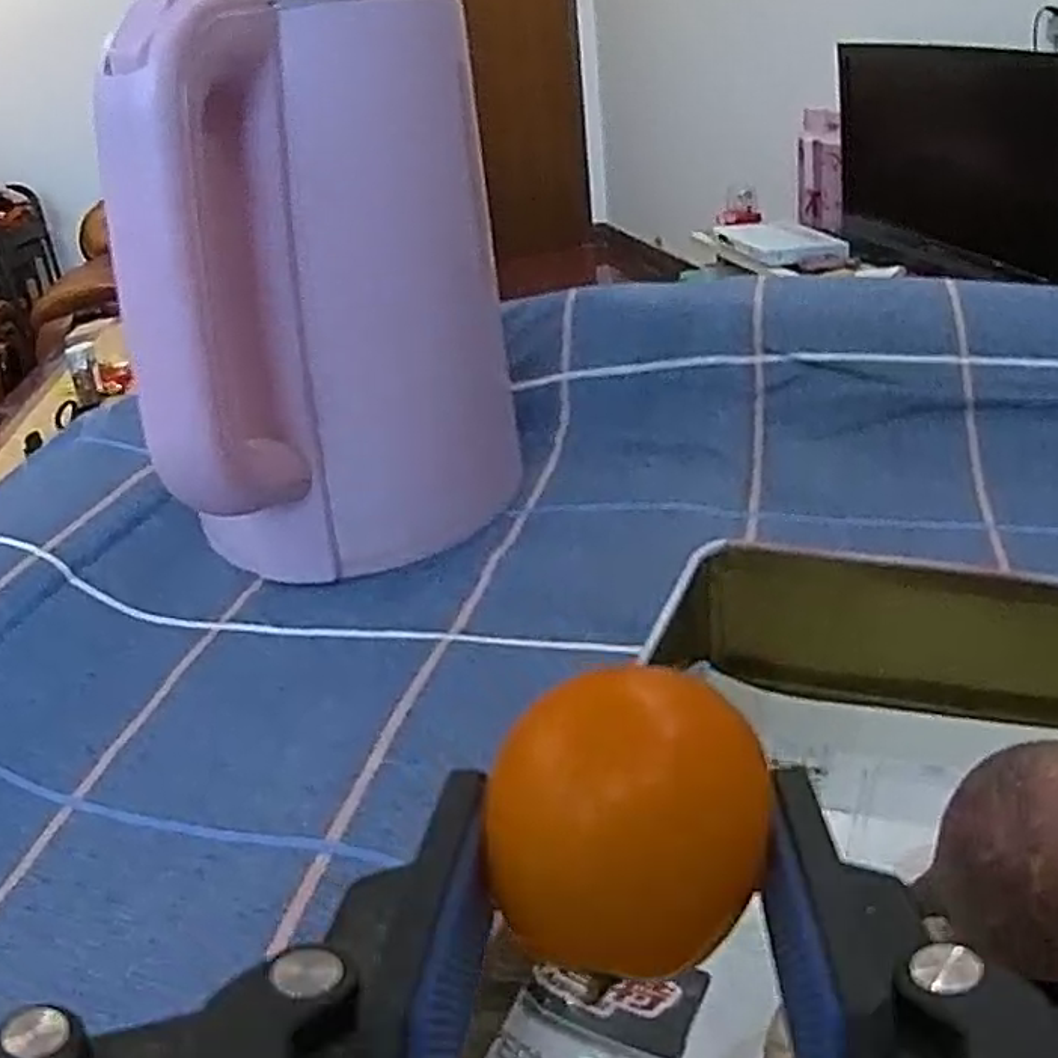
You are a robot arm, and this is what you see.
Width of the small orange please.
My estimate is 3.3 centimetres.
Depth reading at the small orange?
About 9.8 centimetres.
